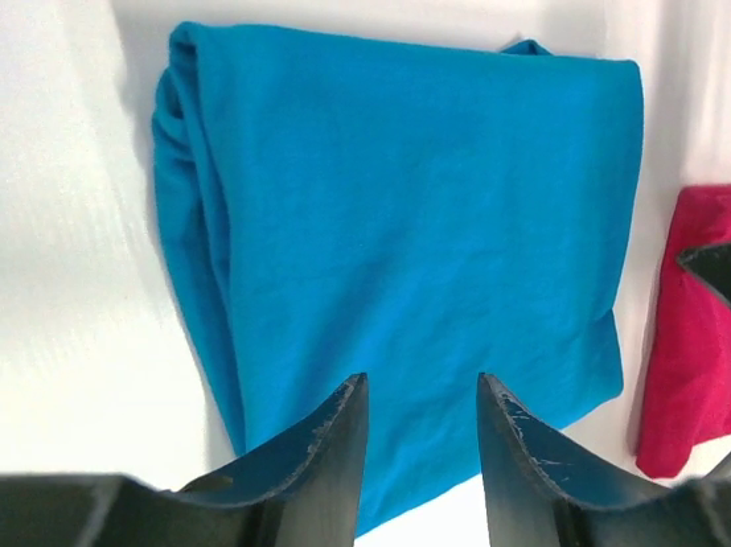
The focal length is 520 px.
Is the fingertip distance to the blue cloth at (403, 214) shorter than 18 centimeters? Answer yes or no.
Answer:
Yes
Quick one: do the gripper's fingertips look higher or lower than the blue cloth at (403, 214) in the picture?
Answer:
Lower
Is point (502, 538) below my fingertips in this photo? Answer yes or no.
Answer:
Yes
